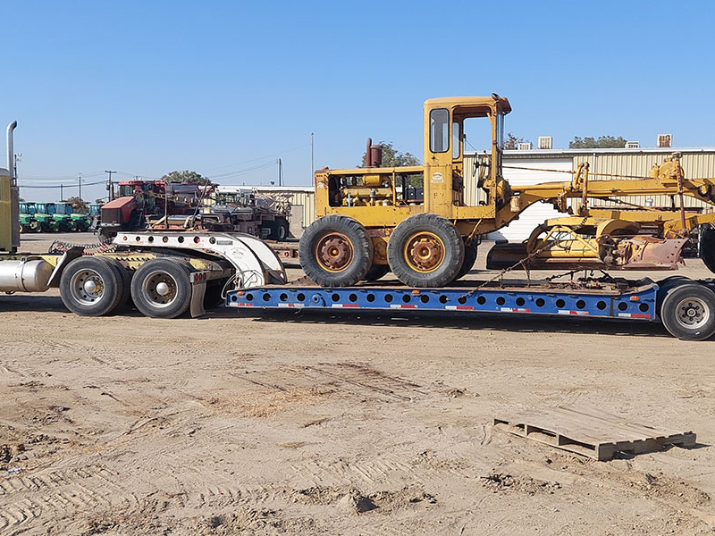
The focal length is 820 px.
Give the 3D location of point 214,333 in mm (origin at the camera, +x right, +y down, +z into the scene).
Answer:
(-2062, 944, 11700)

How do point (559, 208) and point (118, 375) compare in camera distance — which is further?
point (559, 208)

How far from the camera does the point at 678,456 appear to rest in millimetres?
6161

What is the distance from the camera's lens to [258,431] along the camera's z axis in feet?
22.1

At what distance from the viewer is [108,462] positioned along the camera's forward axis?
5871mm

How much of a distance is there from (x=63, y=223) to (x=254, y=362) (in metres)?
40.1

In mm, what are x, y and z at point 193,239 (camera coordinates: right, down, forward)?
(-2692, -462, 13356)

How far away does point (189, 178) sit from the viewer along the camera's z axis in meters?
74.6

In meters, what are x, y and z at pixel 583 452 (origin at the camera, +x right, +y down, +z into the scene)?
(1.68, 1.37, 6.09)

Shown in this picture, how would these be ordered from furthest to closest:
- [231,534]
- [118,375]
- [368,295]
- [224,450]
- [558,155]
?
[558,155] → [368,295] → [118,375] → [224,450] → [231,534]

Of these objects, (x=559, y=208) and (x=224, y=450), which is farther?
(x=559, y=208)

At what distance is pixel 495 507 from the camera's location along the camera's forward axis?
16.9 ft

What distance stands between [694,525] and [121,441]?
4.15m

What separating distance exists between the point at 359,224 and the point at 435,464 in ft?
21.1

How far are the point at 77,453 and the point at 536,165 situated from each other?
98.4 feet

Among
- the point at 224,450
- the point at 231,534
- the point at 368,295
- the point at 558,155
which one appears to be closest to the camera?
the point at 231,534

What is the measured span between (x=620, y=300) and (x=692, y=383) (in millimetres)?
2581

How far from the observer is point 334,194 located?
41.3 ft

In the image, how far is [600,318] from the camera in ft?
41.0

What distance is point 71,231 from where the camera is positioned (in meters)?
46.7

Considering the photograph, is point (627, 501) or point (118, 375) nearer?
point (627, 501)

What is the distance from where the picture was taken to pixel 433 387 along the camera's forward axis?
8409mm

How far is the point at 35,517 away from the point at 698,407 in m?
5.84
